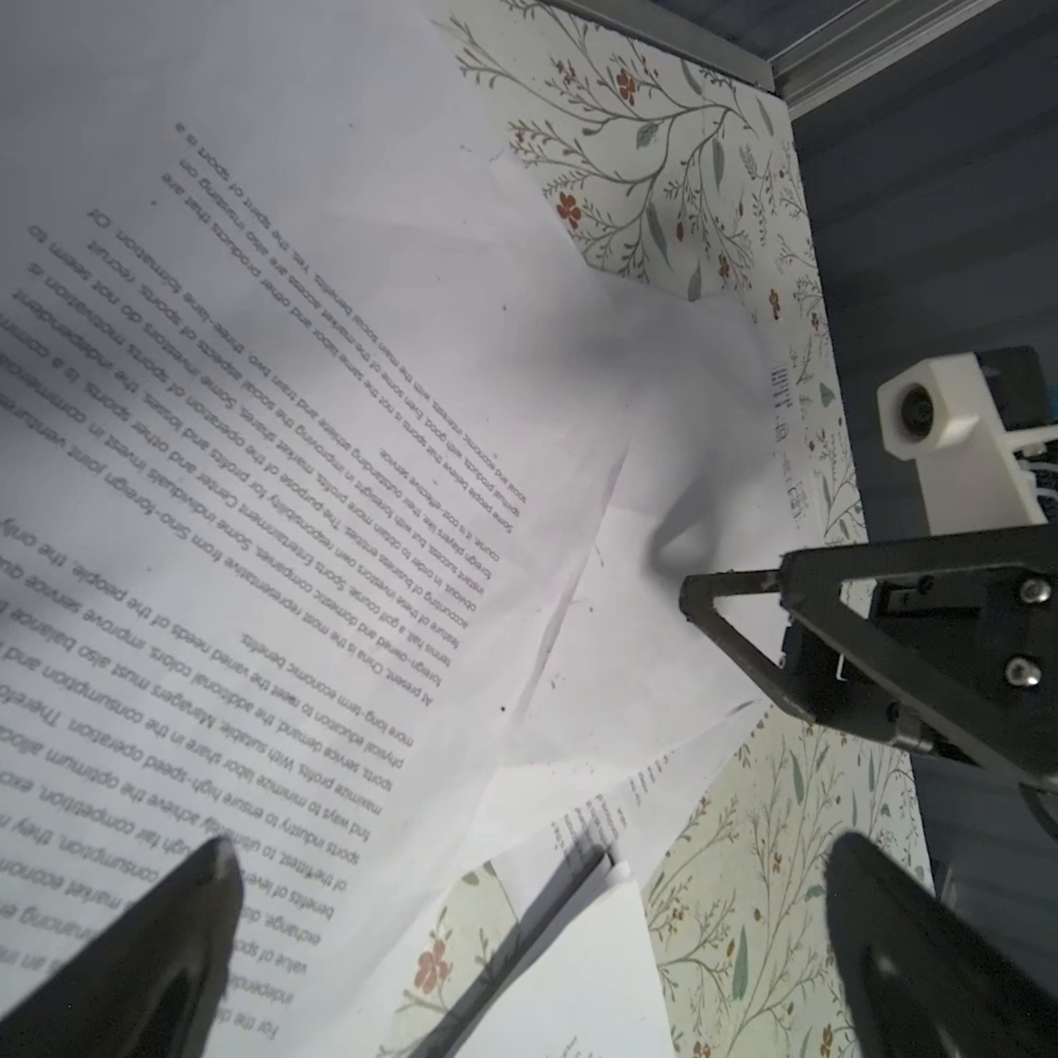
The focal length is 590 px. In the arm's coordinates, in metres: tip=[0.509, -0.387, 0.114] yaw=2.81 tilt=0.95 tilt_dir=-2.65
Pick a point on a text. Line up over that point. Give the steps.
Text: pixel (145, 459)
Spot straight below the gripper: (289, 782)
Error right in the image ≈ -0.042 m
Error up in the image ≈ 0.075 m
Image right, in the arm's axes = (cos(yaw), sin(yaw)) = (cos(2.81), sin(2.81)) = (-0.946, 0.326)
Image up, in the arm's axes = (-sin(yaw), cos(yaw)) = (-0.326, -0.946)
Move = error right × image right + error up × image up = -0.042 × (-0.946, 0.326) + 0.075 × (-0.326, -0.946) = (0.015, -0.085) m
Target = tip + move = (0.509, -0.387) + (0.015, -0.085) = (0.524, -0.472) m
Distance to move = √(0.015² + (-0.085)²) = 0.086 m
Already lined up (within 0.02 m)? 0.086 ≥ 0.02, so no
